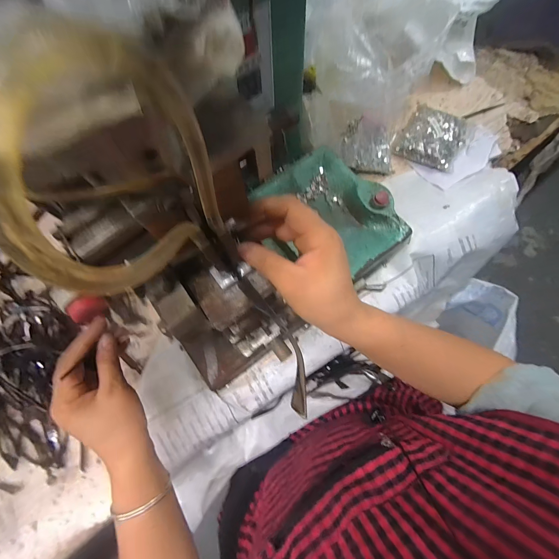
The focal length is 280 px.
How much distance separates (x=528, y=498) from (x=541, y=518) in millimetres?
12

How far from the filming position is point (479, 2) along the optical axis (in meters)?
0.530

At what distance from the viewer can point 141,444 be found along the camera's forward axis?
288 millimetres

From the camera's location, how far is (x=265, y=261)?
0.237 metres

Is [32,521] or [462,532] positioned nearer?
[462,532]

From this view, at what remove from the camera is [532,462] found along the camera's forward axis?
20.0 cm

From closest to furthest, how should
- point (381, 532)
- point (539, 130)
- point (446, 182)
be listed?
point (381, 532), point (446, 182), point (539, 130)

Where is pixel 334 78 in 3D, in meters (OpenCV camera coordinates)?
(0.086, -0.314, 0.444)

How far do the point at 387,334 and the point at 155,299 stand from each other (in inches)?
8.24

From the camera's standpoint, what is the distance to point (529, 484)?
0.194 metres

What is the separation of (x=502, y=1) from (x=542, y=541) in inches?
42.52

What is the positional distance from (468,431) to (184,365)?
1.119 ft

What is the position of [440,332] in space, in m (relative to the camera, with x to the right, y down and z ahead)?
(0.166, 0.055, 0.292)

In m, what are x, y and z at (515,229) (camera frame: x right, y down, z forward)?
(0.427, -0.091, 0.515)

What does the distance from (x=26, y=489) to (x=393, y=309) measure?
56.4cm

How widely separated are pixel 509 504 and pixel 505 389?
0.287 feet

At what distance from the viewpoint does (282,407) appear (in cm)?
46.3

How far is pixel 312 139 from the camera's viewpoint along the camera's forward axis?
0.452m

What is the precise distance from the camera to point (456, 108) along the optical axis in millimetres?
604

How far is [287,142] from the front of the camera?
0.387m

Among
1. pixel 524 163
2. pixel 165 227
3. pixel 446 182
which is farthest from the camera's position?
pixel 524 163

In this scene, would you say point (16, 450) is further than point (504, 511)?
Yes

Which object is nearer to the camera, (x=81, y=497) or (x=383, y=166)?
(x=81, y=497)
